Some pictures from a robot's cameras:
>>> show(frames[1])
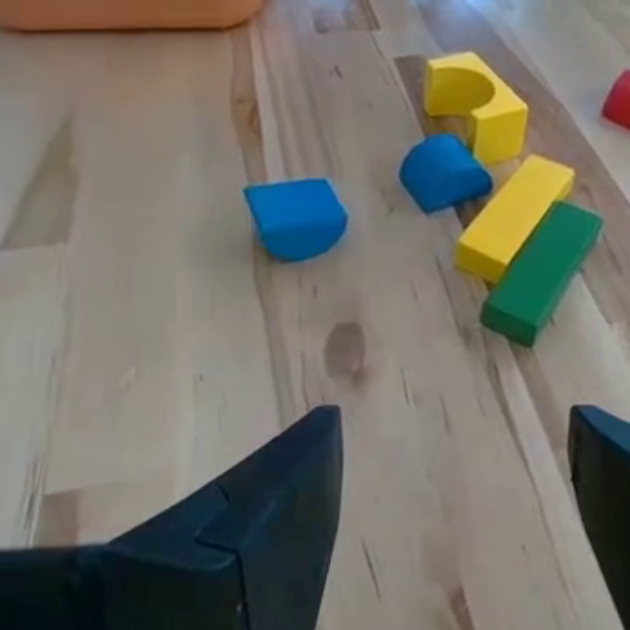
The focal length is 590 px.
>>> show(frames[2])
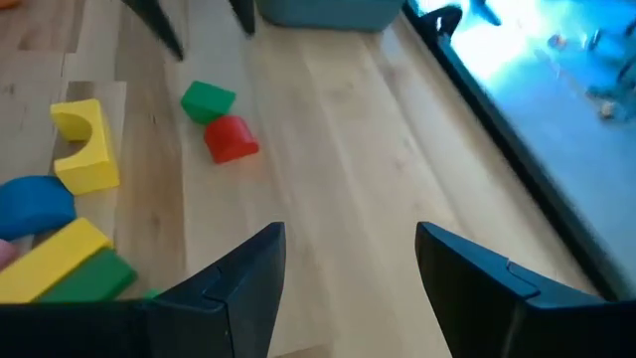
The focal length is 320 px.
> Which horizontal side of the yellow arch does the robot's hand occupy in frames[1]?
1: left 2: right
1
